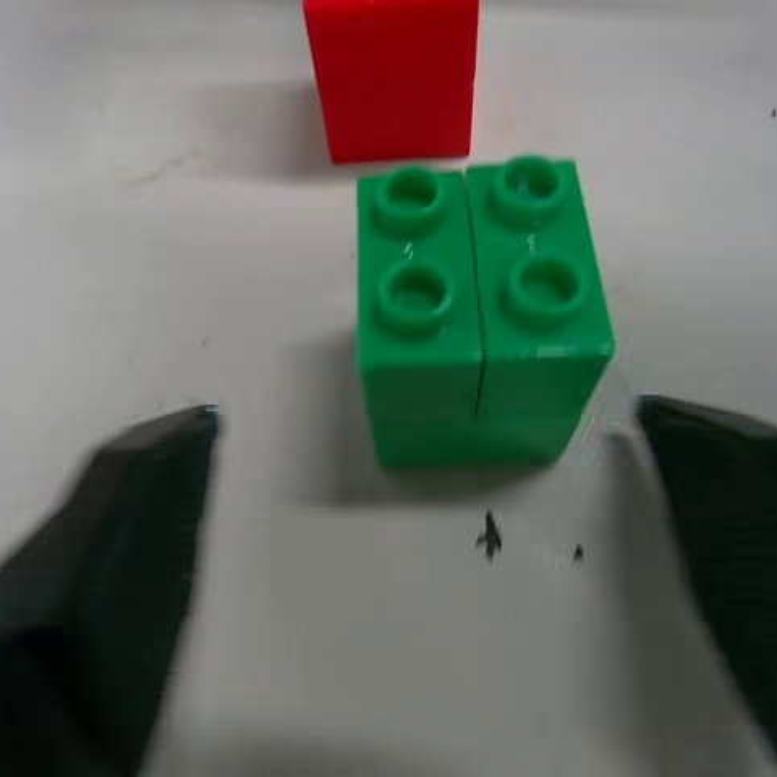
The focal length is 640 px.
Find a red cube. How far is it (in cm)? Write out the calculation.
Location: (390, 73)
Endpoints: (316, 82), (475, 82)
Span in pixels = 475 - 316 = 159 px
Physical span ≈ 3.1 cm
Depth = focal length · physical span / span in pixels = 640 · 3.1 / 159 = 12.5 cm
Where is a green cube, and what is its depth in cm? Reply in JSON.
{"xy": [479, 306], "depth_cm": 8.6}
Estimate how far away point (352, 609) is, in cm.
10.1
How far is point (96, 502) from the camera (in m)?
0.07
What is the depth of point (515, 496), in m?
0.11
